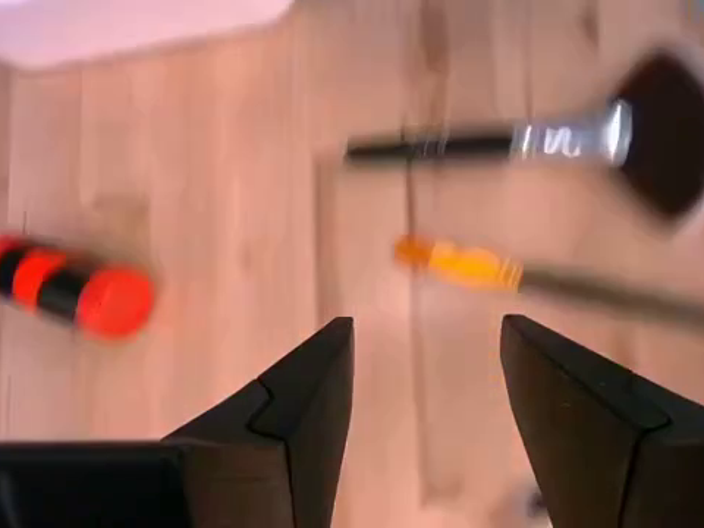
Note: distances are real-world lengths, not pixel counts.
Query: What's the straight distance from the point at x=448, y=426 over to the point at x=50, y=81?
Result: About 27.7 cm apart.
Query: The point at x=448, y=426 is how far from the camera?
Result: It's 19.7 cm away.
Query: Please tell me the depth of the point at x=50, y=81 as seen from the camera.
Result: Close to 27.6 cm.
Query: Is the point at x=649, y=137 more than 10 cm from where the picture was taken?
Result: Yes
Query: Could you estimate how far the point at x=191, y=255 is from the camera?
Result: The camera is 24.0 cm from the point at x=191, y=255.
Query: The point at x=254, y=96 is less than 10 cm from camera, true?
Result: No
